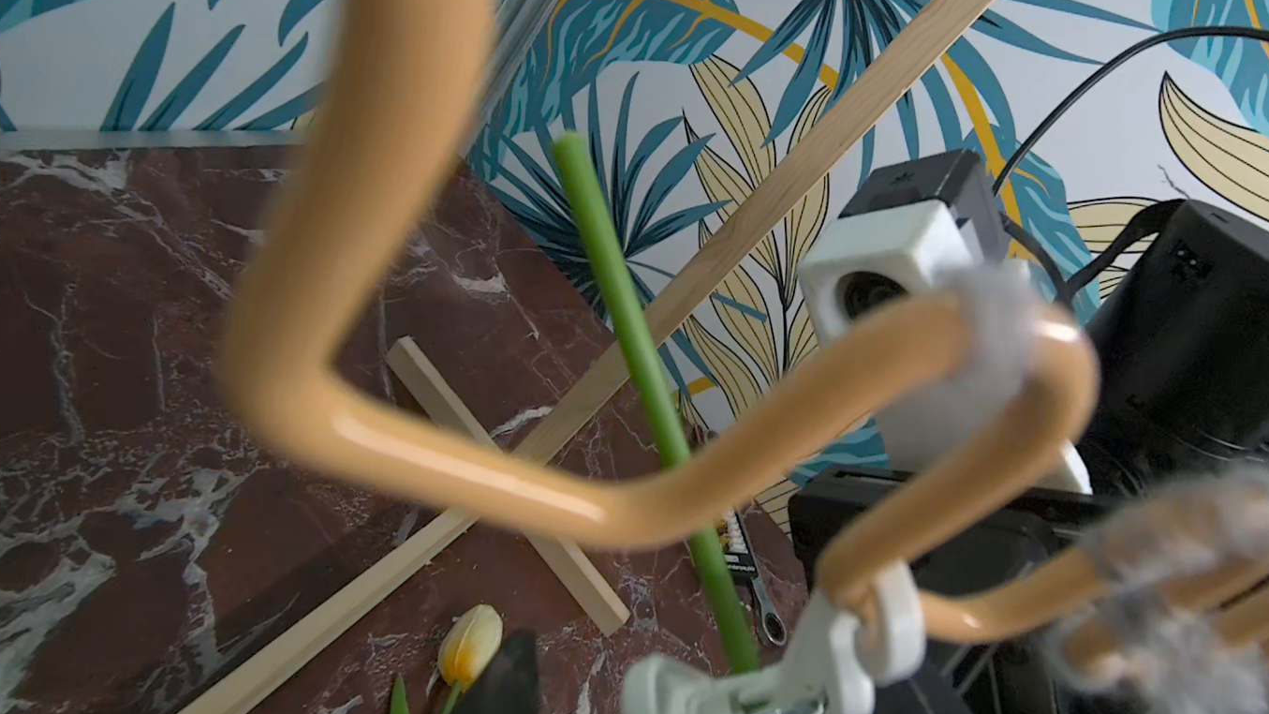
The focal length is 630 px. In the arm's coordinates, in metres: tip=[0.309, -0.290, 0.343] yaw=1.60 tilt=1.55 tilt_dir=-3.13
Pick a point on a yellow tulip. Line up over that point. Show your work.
Yellow tulip: at (471, 641)
Going straight down, the gripper lands at: (703, 650)
Offset right in the picture ≈ 0.064 m (measured in the arm's xy plane; from this camera angle, the point appears left of the landing spot)
Offset up in the picture ≈ 0.182 m
Picture right, in the arm's axes = (cos(yaw), sin(yaw)) = (cos(1.60), sin(1.60)) = (-0.029, 1.000)
Picture up, in the arm's axes = (-sin(yaw), cos(yaw)) = (-1.000, -0.029)
Move = offset right * picture right + offset up * picture up = 0.064 * (-0.029, 1.000) + 0.182 * (-1.000, -0.029) = (-0.184, 0.059) m
Target = tip + move = (0.309, -0.290) + (-0.184, 0.059) = (0.125, -0.231) m
Length of the move = sqrt((-0.184)^2 + 0.059^2) = 0.193 m
Already lined up (within 0.02 m)? 0.193 >= 0.02, so no
